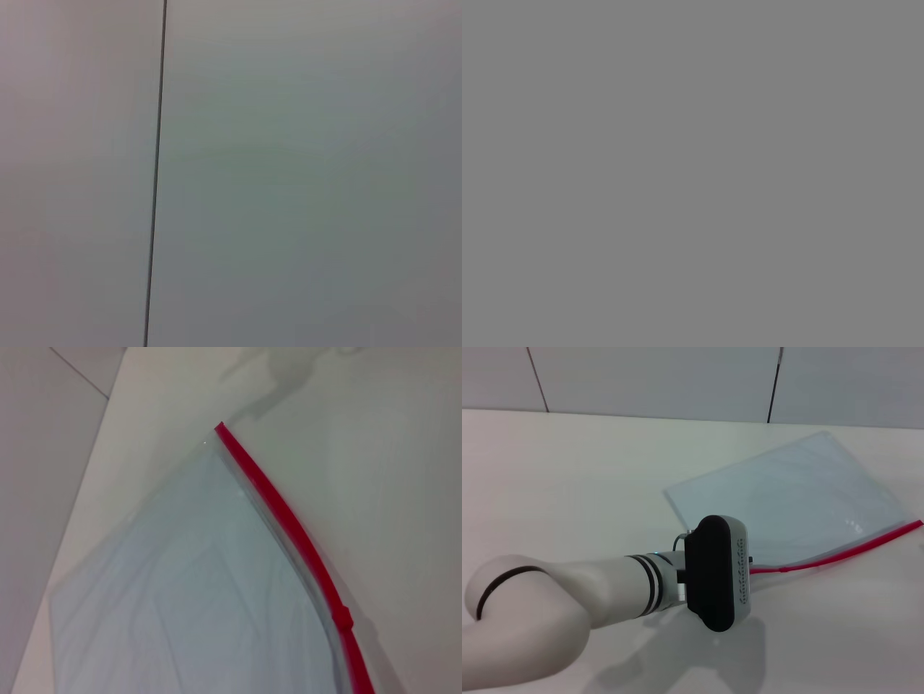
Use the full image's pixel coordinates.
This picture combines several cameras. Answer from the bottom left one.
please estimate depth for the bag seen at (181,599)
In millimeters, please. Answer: 332 millimeters
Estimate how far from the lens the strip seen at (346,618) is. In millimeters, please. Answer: 236 millimeters
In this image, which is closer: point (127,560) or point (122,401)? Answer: Point (127,560)
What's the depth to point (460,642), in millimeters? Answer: 197 millimeters
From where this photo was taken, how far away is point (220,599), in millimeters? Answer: 304 millimeters
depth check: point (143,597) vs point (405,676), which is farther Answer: Point (143,597)
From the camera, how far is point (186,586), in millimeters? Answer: 333 millimeters
